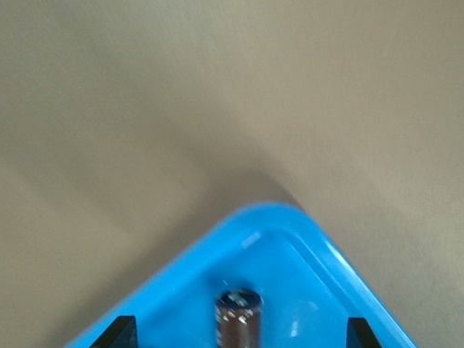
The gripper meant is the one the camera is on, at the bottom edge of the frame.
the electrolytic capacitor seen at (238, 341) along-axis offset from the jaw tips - 0.052 meters
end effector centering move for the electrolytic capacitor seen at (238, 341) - 0.005 meters to the left; 0.028 meters down
